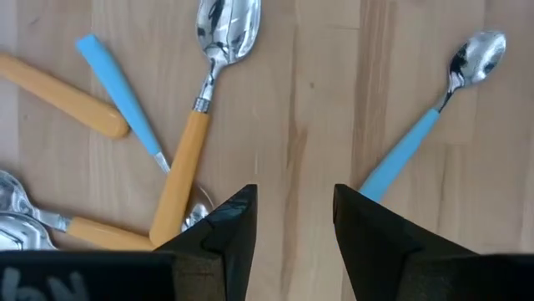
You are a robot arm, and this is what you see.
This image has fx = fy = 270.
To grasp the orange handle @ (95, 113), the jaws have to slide left.
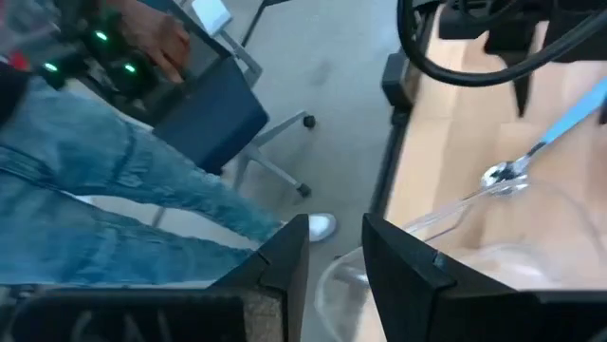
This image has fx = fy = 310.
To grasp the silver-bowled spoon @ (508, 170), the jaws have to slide right.
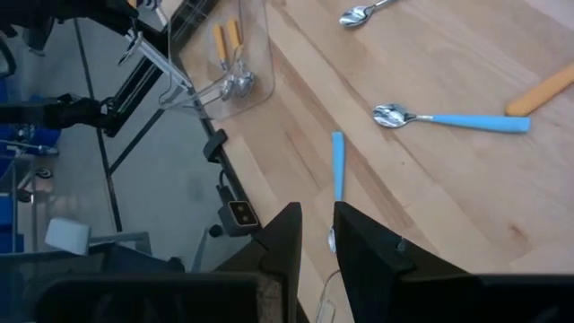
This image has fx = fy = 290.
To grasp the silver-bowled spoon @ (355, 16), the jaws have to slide right.
